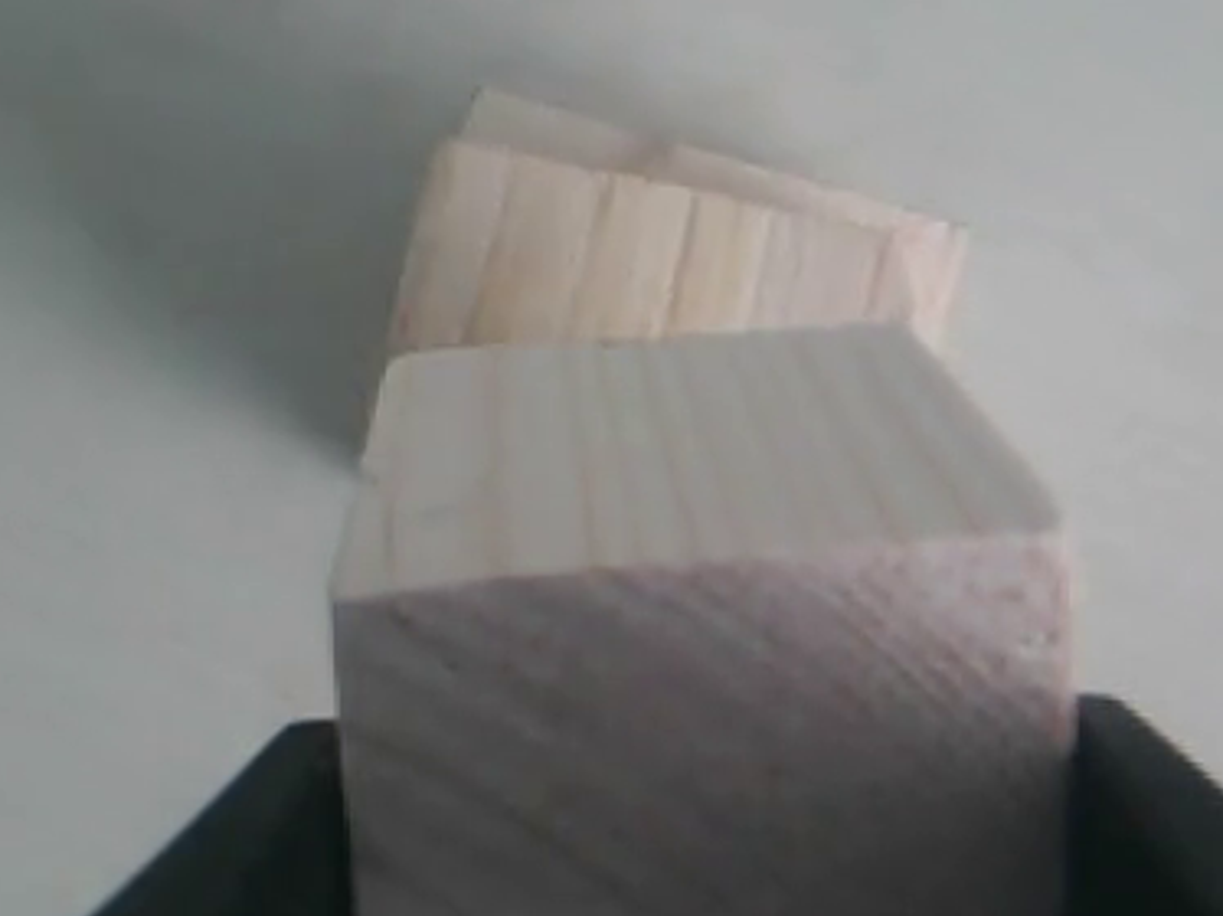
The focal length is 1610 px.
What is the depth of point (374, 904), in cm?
10.7
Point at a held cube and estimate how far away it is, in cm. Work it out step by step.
Pixel: (707, 763)
Edge pixels: (349, 787), (1070, 739)
Size in pixels = √((1070 - 349)² + (787 - 739)²) = 723 px
True size ≈ 4.7 cm
Depth = focal length · true size / size in pixels = 1610 · 4.7 / 723 = 10.5 cm
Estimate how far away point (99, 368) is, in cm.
33.3
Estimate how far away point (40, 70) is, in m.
0.331
